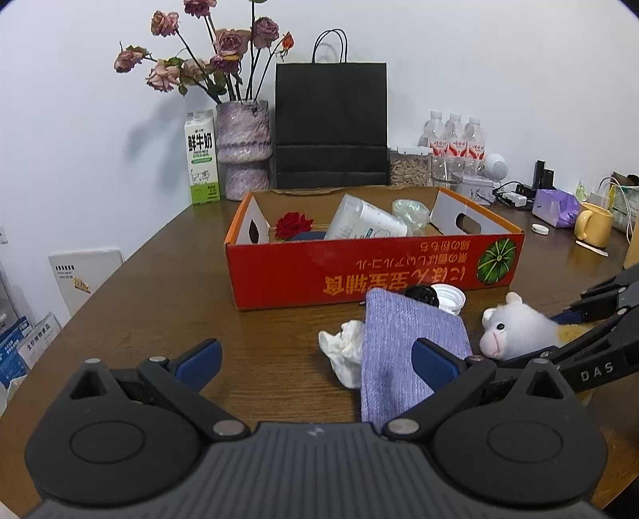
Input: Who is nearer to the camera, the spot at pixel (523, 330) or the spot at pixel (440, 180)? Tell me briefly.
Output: The spot at pixel (523, 330) is in front.
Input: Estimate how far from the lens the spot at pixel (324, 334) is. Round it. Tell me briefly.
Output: The depth is 21cm.
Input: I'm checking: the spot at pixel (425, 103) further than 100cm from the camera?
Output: No
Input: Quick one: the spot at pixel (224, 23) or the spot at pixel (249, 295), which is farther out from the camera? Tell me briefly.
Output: It would be the spot at pixel (224, 23).
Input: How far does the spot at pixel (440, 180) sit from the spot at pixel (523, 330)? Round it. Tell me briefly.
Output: It's about 55cm.
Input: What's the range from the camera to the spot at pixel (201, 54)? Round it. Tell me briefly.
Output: That's 61cm.
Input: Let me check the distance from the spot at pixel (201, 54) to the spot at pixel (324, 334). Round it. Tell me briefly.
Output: That's roughly 81cm.
